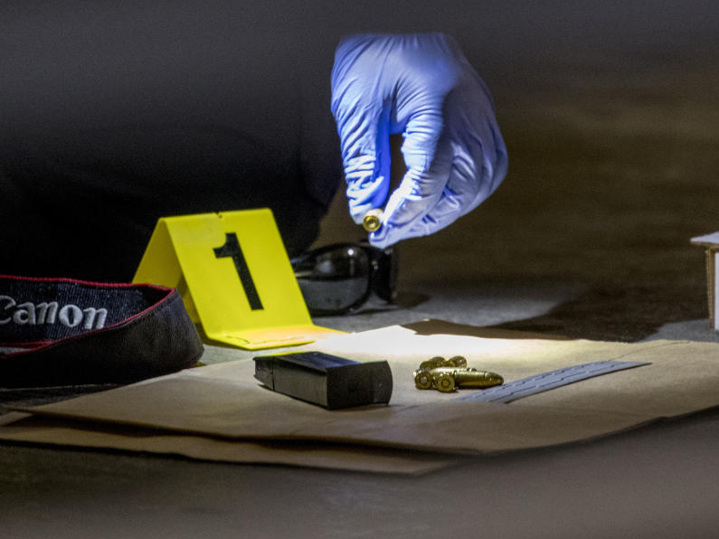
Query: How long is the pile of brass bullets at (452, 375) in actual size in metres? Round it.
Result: 0.05
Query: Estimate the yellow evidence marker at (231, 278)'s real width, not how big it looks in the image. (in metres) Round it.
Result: 0.08
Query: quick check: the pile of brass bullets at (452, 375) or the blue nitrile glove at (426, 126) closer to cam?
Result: pile of brass bullets
